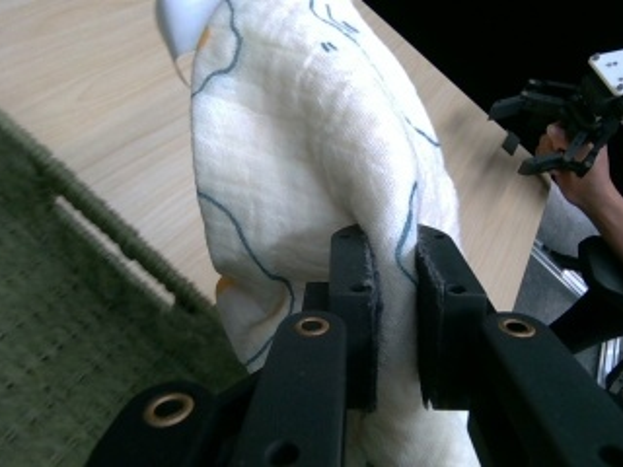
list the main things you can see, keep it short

black gripper, patterned cloth, wooden table, green woven item, white object, person's hand, second black device

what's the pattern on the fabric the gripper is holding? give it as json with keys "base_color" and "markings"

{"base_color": "white", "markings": "thin wavy blue lines, a few short blue dashes and some orange spots"}

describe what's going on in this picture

a black gripper is pinching a piece of white cloth above a light wooden table. there's a dark green woven-looking thing on the left, and a white object peeks in at the top. over on the right, a person's hand is by another black gripper-like device.

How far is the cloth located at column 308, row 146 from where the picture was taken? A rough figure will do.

4 inches

